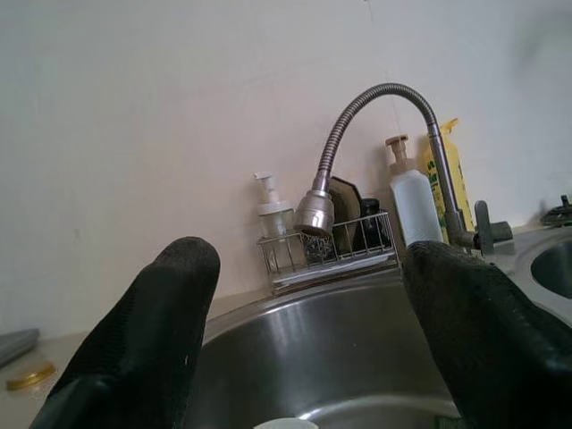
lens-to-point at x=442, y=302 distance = 8.1 cm
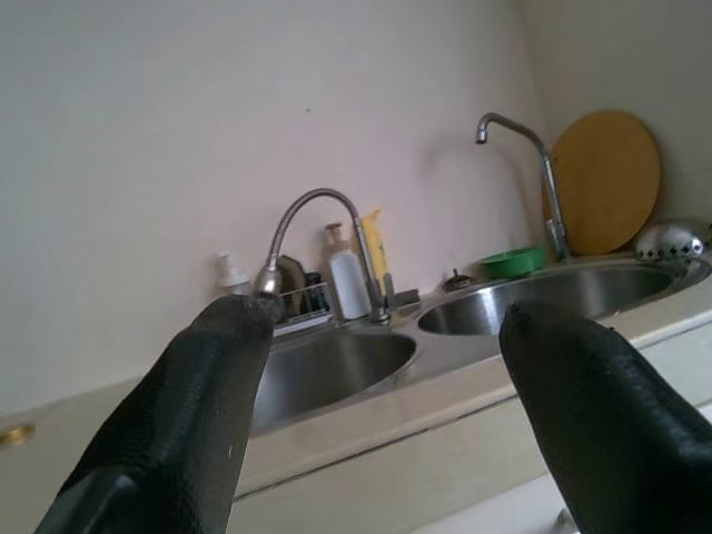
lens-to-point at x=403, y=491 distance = 35.9 cm
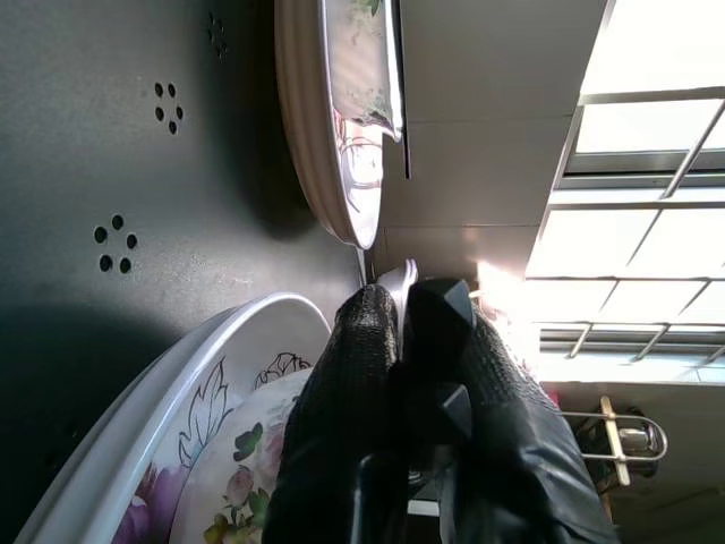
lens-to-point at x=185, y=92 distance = 15.7 cm
